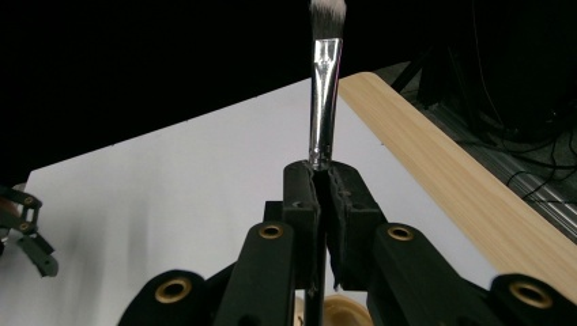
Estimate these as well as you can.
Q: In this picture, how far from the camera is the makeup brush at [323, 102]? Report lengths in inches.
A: 4 inches, roughly.
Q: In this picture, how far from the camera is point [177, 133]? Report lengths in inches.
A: 19 inches, roughly.
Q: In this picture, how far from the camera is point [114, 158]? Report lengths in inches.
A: 18 inches, roughly.
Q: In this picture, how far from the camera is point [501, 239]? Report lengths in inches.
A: 12 inches, roughly.
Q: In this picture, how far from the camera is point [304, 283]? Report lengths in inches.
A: 3 inches, roughly.
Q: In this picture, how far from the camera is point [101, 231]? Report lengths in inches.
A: 15 inches, roughly.
